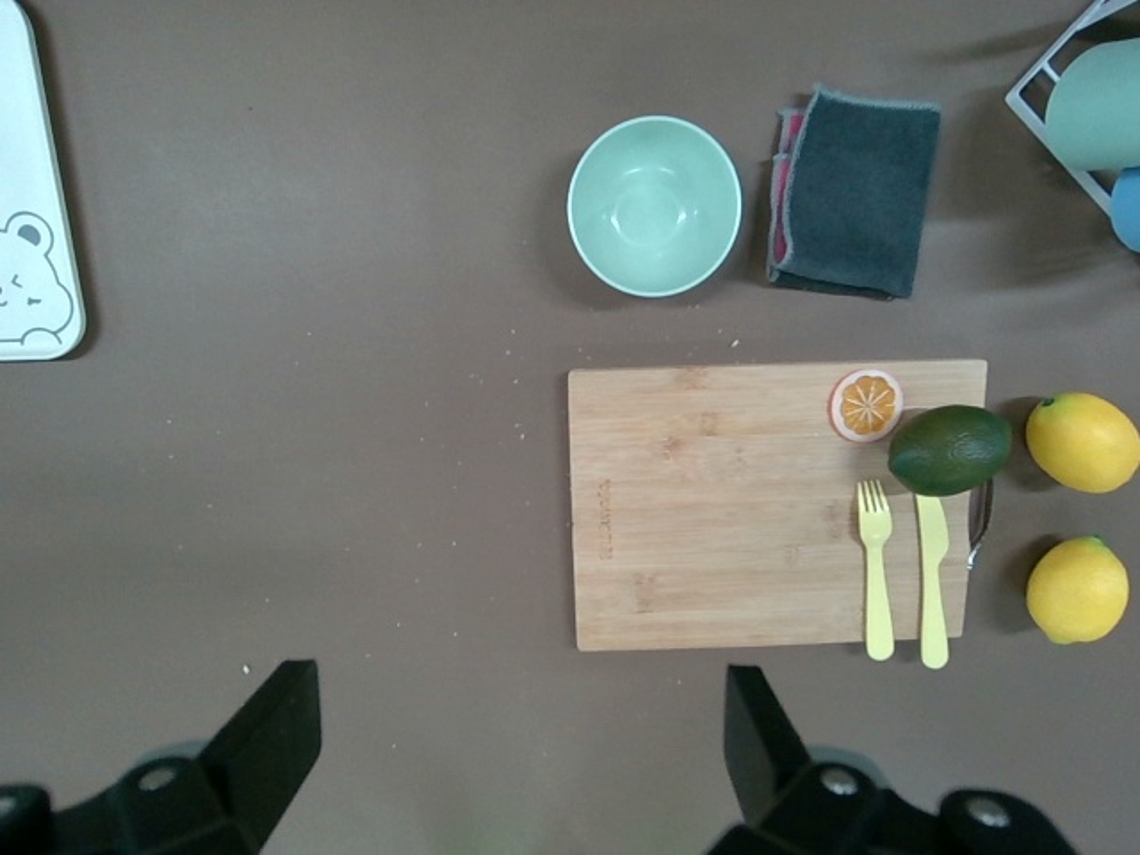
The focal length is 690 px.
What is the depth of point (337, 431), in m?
0.558
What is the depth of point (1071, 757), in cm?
61.8
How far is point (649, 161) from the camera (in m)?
0.494
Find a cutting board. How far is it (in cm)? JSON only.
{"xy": [715, 476], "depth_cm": 55.1}
